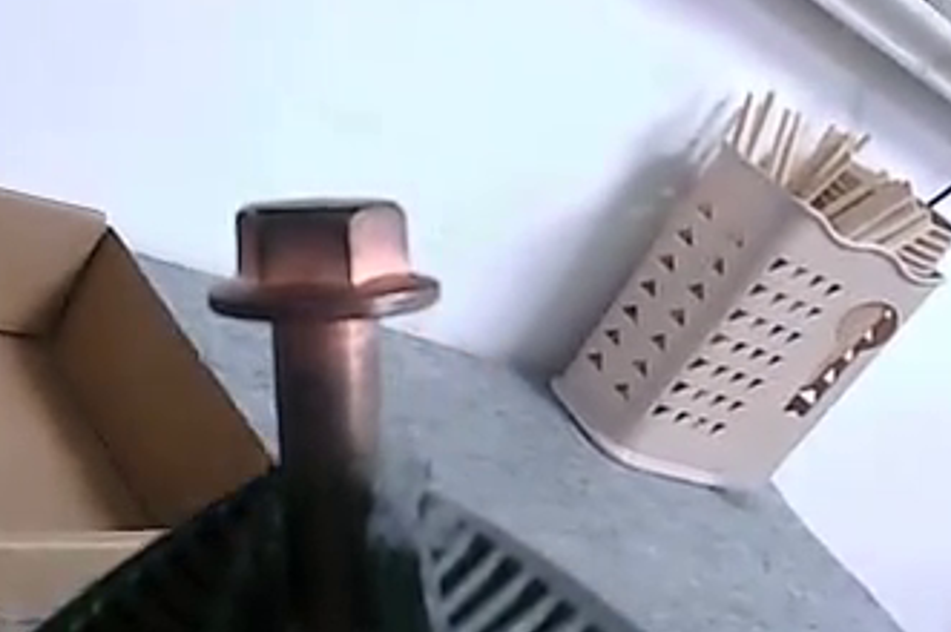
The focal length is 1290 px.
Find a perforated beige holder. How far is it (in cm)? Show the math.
Location: (754, 314)
Endpoints: (651, 468), (823, 221)
Span in the image = sqrt((823 - 651)^2 + (468 - 221)^2) = 301 px
True span ≈ 15.3 cm
Depth = focal length * true span / span in the image = 1290 * 15.3 / 301 = 65.6 cm
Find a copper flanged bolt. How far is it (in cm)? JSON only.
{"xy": [326, 265], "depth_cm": 11.4}
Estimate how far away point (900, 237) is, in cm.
66.0
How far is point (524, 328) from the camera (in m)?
0.689
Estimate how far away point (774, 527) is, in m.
0.712
